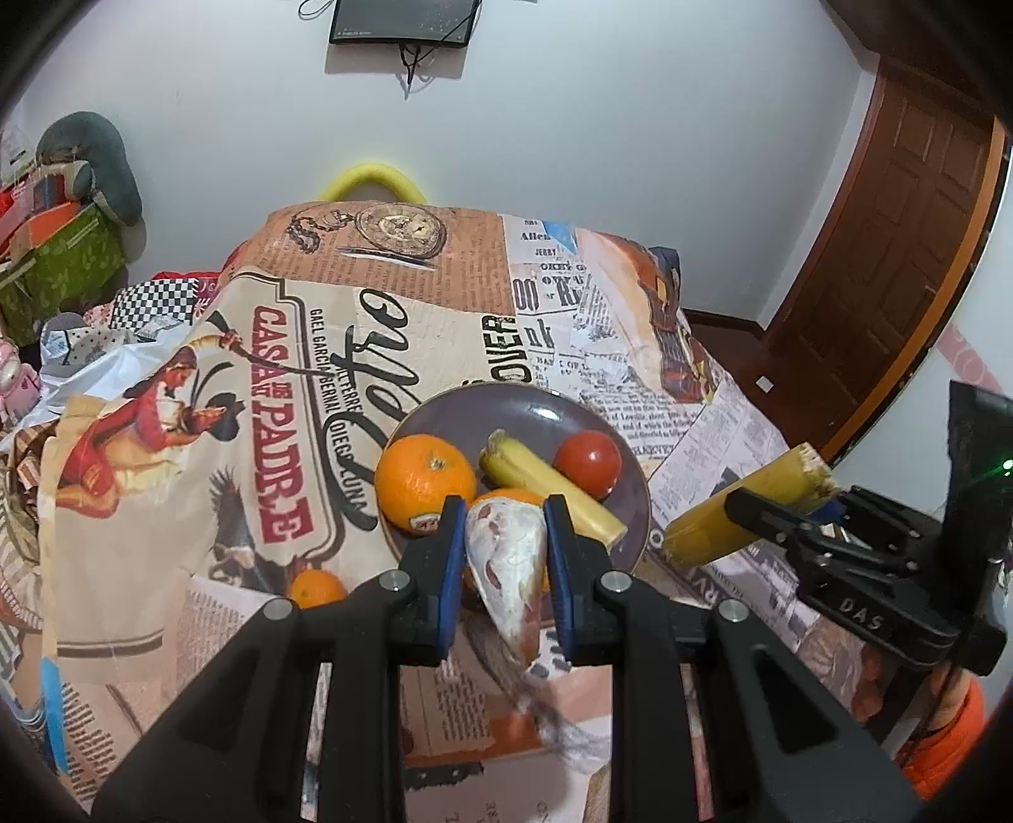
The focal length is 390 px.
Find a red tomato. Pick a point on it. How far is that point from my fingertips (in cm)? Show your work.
Where the fingertips would meet: at (506, 509), depth ≈ 13.1 cm
Red tomato: at (587, 463), depth ≈ 25.8 cm
Ahead = object depth − fingertip depth = 25.8 − 13.1 = 12.7 cm
Right of the fingertips ≈ 5.5 cm
Down from the fingertips ≈ 0.2 cm
Straight-line distance = √(ahead² + right² + down²) = √(12.7² + 5.5² + 0.2²) = 13.8 cm
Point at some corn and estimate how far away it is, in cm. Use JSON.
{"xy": [722, 523], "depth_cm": 17.9}
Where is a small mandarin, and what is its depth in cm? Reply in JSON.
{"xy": [317, 586], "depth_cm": 17.8}
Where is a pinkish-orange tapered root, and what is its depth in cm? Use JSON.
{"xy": [507, 573], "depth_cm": 9.6}
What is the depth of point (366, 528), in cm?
23.0
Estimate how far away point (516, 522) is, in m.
0.109
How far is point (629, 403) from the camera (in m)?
0.376
